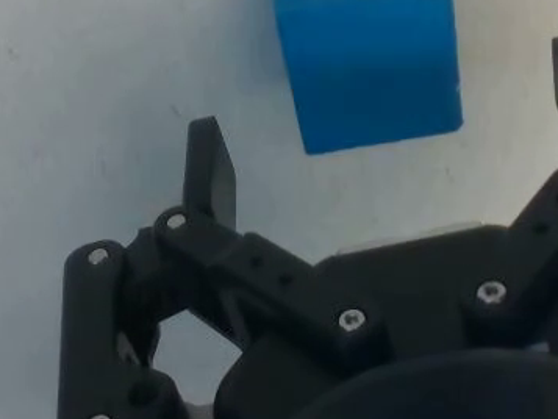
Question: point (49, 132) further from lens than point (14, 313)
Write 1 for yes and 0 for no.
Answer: 0

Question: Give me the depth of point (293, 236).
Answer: 37.5 centimetres

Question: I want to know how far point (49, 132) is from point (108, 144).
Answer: 2.1 centimetres

